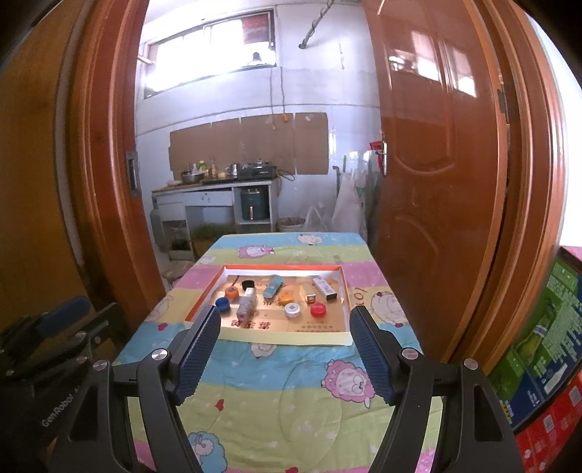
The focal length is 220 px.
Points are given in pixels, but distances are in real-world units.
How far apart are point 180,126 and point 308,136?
1473mm

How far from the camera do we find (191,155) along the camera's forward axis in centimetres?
222.2

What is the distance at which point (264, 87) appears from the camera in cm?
189.6

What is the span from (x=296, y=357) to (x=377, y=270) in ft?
1.157

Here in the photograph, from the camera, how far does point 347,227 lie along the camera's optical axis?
5.378 ft

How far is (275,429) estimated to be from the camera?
21.1 centimetres

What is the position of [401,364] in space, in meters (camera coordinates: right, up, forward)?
(0.044, -0.045, 0.071)

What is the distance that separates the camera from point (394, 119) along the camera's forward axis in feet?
2.754

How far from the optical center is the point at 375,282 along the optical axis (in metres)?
0.513

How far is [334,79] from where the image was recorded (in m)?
1.797

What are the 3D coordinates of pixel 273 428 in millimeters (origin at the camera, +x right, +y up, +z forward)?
(-17, -223, 213)

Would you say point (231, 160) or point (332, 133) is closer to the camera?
point (332, 133)

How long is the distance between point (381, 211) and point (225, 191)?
50.09 inches

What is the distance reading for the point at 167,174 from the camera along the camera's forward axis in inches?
91.41

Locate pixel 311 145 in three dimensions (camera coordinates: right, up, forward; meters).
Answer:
(0.251, 1.050, 2.100)

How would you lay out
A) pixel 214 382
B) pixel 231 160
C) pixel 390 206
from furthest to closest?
pixel 231 160 → pixel 390 206 → pixel 214 382

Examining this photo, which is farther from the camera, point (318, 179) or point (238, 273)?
point (318, 179)

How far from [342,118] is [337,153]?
0.390 meters

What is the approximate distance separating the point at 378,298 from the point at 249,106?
2.291 m

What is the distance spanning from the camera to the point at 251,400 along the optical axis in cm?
25.4

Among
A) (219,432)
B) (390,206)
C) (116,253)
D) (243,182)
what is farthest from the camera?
(243,182)

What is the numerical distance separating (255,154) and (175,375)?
2363 millimetres

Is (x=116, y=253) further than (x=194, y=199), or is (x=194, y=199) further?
(x=194, y=199)
